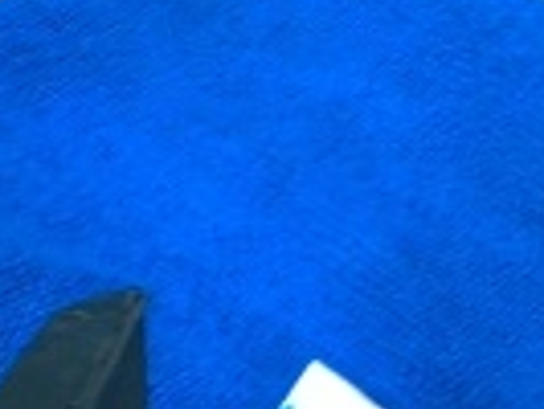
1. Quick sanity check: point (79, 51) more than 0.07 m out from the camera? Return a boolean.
true
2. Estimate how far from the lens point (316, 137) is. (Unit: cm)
17.3 cm
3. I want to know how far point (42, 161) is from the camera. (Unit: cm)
17.1 cm
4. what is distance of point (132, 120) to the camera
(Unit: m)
0.178 m
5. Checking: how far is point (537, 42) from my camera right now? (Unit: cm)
17.3 cm
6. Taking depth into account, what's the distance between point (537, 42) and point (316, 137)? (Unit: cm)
4.6 cm
